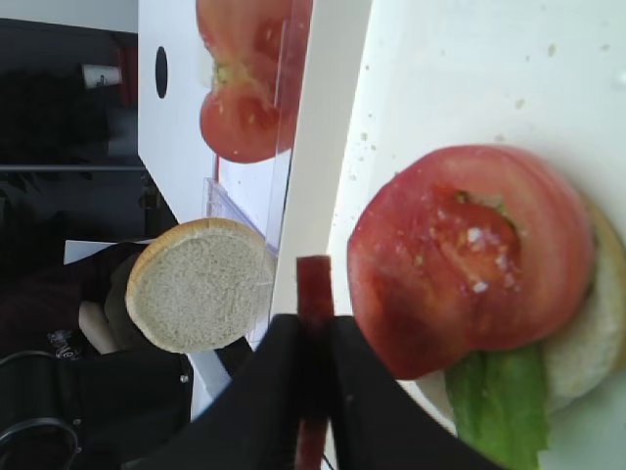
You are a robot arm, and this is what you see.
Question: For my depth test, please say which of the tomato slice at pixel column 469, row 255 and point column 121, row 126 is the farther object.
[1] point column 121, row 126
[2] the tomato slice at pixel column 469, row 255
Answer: 1

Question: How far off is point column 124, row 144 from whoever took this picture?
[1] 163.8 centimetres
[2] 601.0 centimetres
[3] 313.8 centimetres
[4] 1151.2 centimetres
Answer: 3

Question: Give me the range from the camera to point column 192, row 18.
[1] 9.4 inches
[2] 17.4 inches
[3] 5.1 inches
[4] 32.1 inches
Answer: 2

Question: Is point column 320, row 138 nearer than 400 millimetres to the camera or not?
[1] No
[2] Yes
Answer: 2

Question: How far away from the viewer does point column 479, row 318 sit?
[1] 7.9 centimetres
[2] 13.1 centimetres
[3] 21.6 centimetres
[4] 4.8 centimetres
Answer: 2

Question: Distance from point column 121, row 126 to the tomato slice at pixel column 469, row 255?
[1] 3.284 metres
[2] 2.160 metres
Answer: 1

